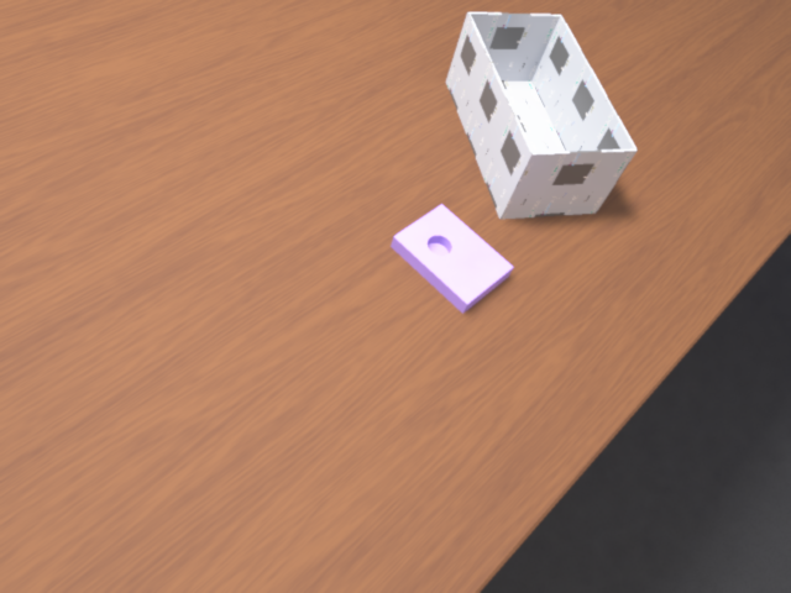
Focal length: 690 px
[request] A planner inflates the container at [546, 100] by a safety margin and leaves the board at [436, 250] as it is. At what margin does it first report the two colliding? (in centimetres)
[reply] 4 cm
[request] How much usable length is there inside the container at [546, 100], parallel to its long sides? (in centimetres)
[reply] 15 cm
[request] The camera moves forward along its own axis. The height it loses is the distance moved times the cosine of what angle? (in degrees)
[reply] 35°
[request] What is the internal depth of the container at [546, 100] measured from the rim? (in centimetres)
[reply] 7 cm
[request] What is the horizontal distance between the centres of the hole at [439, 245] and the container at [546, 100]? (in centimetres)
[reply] 14 cm
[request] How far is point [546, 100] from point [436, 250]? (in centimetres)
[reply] 20 cm
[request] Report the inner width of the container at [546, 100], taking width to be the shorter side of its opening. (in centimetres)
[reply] 8 cm
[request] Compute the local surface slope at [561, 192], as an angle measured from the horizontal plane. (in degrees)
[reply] 90°
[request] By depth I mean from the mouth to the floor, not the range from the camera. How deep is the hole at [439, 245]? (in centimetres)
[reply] 1 cm
